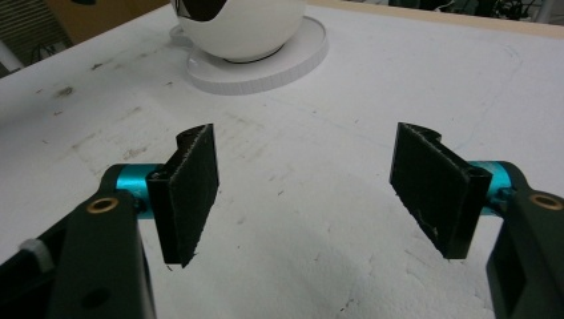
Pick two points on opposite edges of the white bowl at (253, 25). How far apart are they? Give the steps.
Real size ≈ 10.9 cm
Opposite edges: (185, 31), (295, 31)
Size in pixels = 295 - 185 = 110 px
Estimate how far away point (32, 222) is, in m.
0.218
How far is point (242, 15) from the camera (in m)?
0.248
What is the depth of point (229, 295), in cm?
15.4
